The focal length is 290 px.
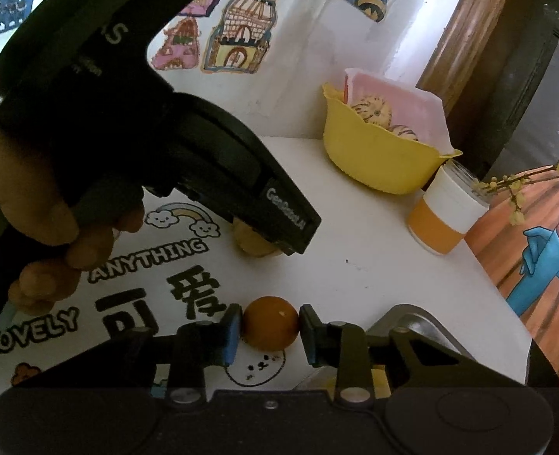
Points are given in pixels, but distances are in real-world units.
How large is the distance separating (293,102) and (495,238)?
21.96 inches

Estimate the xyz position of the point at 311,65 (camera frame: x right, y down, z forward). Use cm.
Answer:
(4.6, -23.0, 36.4)

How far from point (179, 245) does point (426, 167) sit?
1.005 feet

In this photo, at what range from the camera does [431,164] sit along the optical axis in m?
0.33

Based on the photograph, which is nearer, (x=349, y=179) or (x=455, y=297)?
(x=455, y=297)

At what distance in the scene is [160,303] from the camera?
0.16m

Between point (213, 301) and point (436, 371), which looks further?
point (213, 301)

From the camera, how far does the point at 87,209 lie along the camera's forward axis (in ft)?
0.28

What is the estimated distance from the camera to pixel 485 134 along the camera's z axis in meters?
0.53

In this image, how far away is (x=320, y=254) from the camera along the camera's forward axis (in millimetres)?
252

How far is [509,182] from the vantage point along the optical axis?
24.6 centimetres

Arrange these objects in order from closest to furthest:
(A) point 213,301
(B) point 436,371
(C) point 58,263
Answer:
(B) point 436,371 → (C) point 58,263 → (A) point 213,301

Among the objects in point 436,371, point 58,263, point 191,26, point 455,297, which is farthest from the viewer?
point 455,297

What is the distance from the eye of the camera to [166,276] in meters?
0.17

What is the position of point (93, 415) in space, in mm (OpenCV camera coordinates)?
(-37, 37, 40)

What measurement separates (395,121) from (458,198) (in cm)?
13.1

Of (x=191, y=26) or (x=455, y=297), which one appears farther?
(x=455, y=297)

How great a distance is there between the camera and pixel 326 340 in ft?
0.34

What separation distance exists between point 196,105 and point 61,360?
13.6 cm

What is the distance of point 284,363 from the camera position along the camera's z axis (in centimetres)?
15.9

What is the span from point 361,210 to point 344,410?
1.029ft

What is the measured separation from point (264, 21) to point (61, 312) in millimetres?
333

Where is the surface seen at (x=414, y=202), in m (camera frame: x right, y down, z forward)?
(0.222, -0.043, 0.440)
